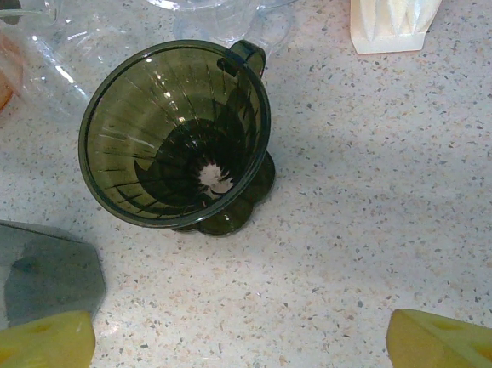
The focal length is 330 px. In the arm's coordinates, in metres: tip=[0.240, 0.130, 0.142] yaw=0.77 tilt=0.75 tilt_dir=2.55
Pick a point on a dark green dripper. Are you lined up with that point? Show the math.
Dark green dripper: at (174, 133)
Spot straight below the gripper: (278, 309)
Error right in the picture ≈ -0.062 m
Error up in the picture ≈ 0.116 m
Picture right, in the arm's axes = (cos(yaw), sin(yaw)) = (cos(0.77), sin(0.77)) = (0.718, 0.696)
Picture up, in the arm's axes = (-sin(yaw), cos(yaw)) = (-0.696, 0.718)
Move = error right × picture right + error up × picture up = -0.062 × (0.718, 0.696) + 0.116 × (-0.696, 0.718) = (-0.125, 0.040) m
Goal = tip + move = (0.240, 0.130) + (-0.125, 0.040) = (0.115, 0.170) m
Length of the move = √((-0.125)² + 0.040²) = 0.131 m
Lined up (within 0.02 m)? 0.131 ≥ 0.02, so no
